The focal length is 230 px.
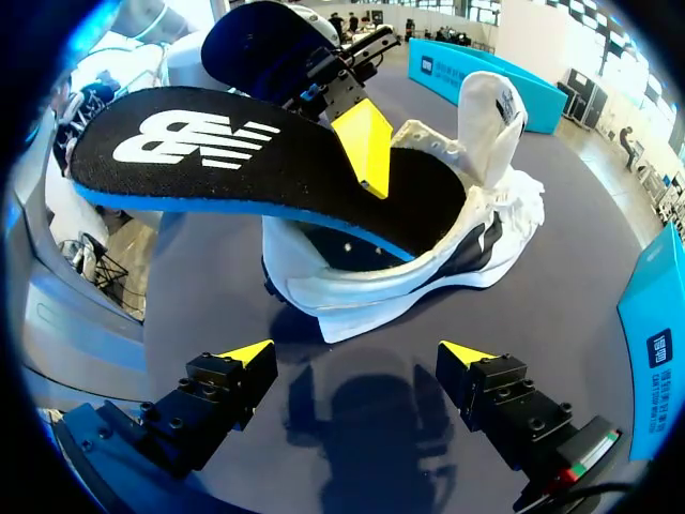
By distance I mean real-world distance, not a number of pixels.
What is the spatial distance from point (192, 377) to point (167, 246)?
29.6cm

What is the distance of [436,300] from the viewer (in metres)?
0.19

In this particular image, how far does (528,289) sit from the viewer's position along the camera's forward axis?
0.622ft

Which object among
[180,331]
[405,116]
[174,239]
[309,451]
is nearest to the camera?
[309,451]

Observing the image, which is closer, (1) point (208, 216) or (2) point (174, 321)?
(2) point (174, 321)

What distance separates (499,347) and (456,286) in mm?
74

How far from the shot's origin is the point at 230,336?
7.31 inches

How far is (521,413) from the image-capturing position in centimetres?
4.1

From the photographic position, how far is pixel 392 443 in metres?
0.14

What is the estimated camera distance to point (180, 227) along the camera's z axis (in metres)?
0.26

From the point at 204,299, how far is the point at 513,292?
32.9 centimetres

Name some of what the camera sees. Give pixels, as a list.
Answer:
- shoe (375,295)
- black insole (321,183)

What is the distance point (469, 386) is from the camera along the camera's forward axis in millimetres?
72

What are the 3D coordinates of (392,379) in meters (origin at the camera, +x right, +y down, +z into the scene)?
(0.028, 0.095, 0.165)

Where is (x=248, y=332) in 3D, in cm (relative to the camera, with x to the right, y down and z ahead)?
(-10.3, 6.5, 18.8)

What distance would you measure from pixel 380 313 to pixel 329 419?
99 millimetres

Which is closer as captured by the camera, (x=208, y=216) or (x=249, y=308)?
(x=249, y=308)

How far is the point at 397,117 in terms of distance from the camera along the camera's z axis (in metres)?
0.36
